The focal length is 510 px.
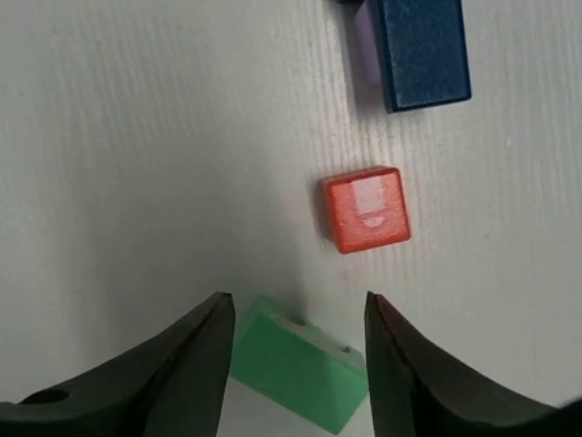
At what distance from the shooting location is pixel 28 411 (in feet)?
0.220

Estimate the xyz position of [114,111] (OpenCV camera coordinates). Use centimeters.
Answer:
(-7.4, -4.5, 22.3)

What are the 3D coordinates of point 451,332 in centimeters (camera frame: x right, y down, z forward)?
(7.7, 5.5, 24.0)

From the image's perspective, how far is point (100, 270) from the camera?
0.232m

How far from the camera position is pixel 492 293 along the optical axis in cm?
23.8

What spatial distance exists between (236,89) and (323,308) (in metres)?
0.105

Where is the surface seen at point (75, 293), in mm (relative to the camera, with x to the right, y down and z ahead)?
(-97, 34, 233)

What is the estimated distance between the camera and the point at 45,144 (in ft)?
0.735

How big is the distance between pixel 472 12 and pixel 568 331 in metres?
0.157

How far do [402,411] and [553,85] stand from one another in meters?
0.194

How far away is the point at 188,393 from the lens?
101 millimetres

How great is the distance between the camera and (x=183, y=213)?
23.0 centimetres

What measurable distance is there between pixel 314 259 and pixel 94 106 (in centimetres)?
11.5

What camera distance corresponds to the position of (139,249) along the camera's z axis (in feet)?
0.758

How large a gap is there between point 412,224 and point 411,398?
0.161 meters

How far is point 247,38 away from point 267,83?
2.0 cm

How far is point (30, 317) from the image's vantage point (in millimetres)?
234

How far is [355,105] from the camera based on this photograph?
0.738 feet
